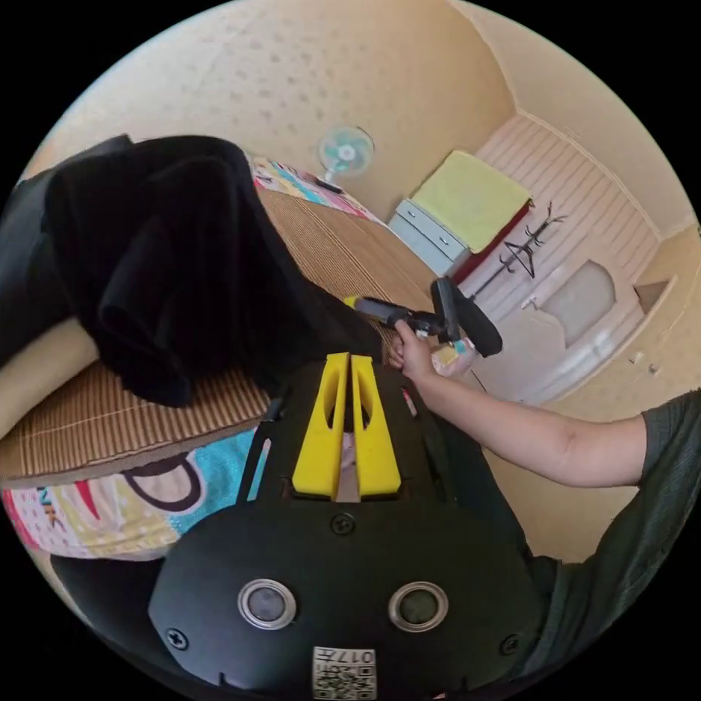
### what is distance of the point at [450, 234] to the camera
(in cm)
224.9 centimeters

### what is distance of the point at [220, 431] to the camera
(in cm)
26.6 centimeters

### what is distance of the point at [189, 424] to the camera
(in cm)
24.3 centimeters

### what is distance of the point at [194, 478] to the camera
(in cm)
21.4 centimeters

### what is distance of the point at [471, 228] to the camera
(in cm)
216.4 centimeters

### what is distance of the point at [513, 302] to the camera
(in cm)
237.2 centimeters

